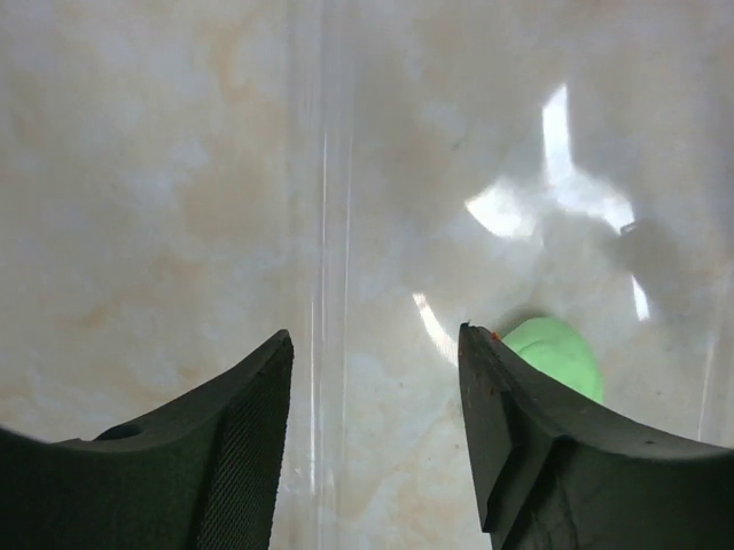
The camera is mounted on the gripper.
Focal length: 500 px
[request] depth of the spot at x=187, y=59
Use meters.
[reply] 0.247m
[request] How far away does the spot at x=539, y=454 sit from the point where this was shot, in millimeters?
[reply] 82mm
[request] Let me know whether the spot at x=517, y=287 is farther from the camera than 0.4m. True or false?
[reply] false
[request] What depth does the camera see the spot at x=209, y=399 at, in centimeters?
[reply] 9.1cm
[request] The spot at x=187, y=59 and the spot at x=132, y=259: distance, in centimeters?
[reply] 10.6cm
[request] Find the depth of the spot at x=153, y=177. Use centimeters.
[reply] 25.6cm
